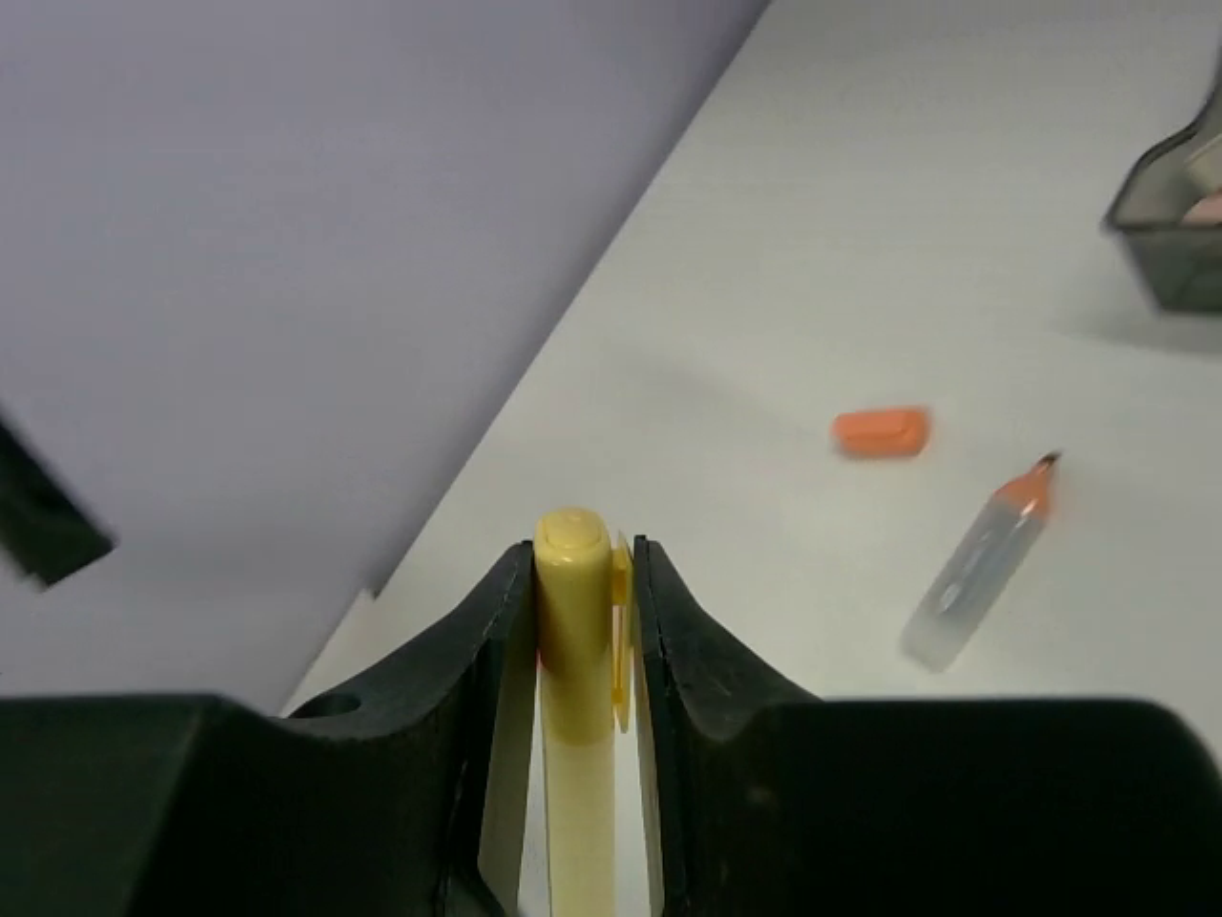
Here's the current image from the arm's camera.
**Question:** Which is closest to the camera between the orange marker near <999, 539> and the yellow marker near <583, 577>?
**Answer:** the yellow marker

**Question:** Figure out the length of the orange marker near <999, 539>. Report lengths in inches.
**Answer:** 4.2 inches

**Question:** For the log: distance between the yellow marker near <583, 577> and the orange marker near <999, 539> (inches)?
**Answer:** 9.7 inches

